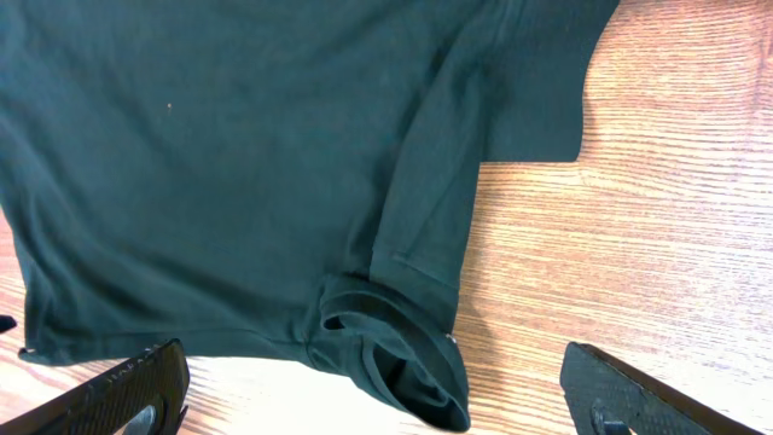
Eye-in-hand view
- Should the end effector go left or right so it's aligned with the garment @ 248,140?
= left
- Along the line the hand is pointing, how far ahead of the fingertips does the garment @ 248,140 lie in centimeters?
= 23.6
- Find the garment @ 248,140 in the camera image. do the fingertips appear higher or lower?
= lower
